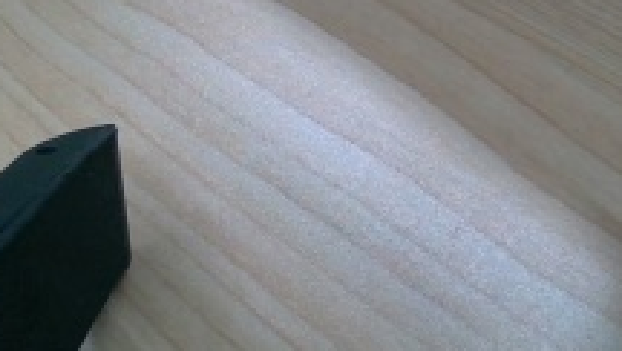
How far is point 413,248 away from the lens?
0.340 ft

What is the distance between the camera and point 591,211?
0.106 m

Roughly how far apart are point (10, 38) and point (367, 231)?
85 mm

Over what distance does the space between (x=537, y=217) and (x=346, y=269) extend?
0.034 metres

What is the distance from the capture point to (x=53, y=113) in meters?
0.119

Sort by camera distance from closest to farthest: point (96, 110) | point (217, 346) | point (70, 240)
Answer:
point (70, 240), point (217, 346), point (96, 110)

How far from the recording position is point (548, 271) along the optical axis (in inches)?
3.97

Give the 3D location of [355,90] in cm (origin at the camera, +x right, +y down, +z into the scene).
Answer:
(0.9, -1.7, 12.1)

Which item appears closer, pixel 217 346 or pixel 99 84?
pixel 217 346

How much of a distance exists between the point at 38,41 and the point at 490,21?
0.094 metres

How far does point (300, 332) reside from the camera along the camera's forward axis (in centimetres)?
9.7

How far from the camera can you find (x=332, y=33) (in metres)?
0.128

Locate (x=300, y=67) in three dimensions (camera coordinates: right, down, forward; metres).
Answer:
(-0.002, -0.022, 0.124)

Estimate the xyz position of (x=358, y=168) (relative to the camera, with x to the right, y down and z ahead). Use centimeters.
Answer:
(0.9, -0.1, 11.2)

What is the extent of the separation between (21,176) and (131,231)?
0.120 ft

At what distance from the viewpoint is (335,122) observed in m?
0.117

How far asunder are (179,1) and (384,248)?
71 millimetres

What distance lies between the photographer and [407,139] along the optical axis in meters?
0.114

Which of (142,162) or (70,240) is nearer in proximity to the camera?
(70,240)

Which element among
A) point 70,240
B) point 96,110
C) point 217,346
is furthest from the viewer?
point 96,110

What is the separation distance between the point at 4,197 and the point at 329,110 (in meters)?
0.064

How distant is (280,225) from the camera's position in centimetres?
10.6
